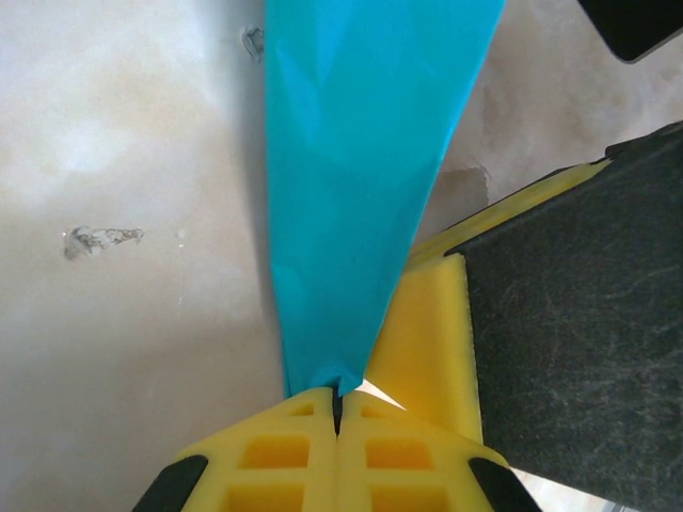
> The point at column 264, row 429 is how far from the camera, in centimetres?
7.3 cm
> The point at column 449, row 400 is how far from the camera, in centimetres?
6.9 cm
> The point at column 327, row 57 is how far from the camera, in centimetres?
7.9 cm
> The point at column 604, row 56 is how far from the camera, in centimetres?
16.5 cm
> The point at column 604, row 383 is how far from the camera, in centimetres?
6.2 cm
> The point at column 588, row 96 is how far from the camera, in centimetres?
16.0 cm
